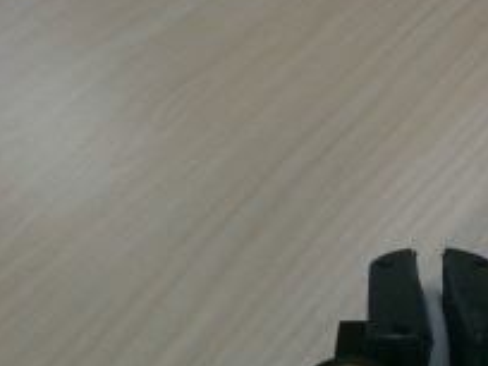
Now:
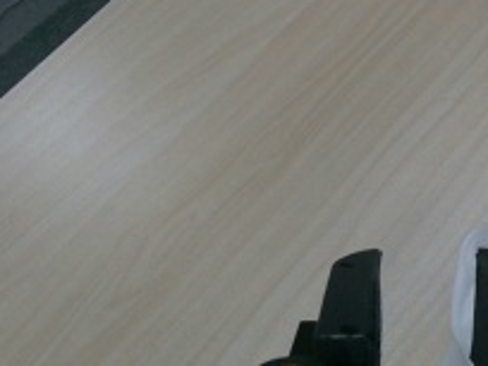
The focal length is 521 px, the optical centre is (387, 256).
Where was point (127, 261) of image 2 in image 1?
[133, 125]
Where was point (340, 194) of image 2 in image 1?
[369, 63]
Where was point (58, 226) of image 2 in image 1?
[57, 92]
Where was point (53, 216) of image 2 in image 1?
[53, 83]
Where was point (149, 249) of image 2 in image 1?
[158, 114]
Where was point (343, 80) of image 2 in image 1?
out of view
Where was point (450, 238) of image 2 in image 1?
out of view
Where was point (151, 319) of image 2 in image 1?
[157, 180]
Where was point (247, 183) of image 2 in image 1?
[268, 52]
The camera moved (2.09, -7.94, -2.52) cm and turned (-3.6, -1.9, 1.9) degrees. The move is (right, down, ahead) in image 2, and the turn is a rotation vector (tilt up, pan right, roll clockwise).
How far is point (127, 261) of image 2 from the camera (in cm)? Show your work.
Match in image 1: (133, 125)
Lens distortion: small
Corrected for the turn = (133, 125) rotated by (3.6, 1.9, -1.9) degrees = (145, 100)
Shift in y = 100 - 261 = -161 px
Pixels from centre = 100 - 256 = -156 px
Depth = (focal length · move down - pixels from centre · move ahead) / shift = (521 · (-7.94) - (-156) · (-2.52)) / (-161) = (-4136.74 - 393.12) / (-161) = -4529.86 / (-161) = 28.1 cm
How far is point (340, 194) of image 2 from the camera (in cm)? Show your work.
Match in image 1: (369, 63)
Lens distortion: small
Corrected for the turn = (369, 63) rotated by (3.6, 1.9, -1.9) degrees = (379, 25)
Shift in y = 25 - 194 = -169 px
Pixels from centre = 25 - 256 = -231 px
Depth = (focal length · move down - pixels from centre · move ahead) / shift = (521 · (-7.94) - (-231) · (-2.52)) / (-169) = (-4136.74 - 582.12) / (-169) = -4718.86 / (-169) = 27.9 cm
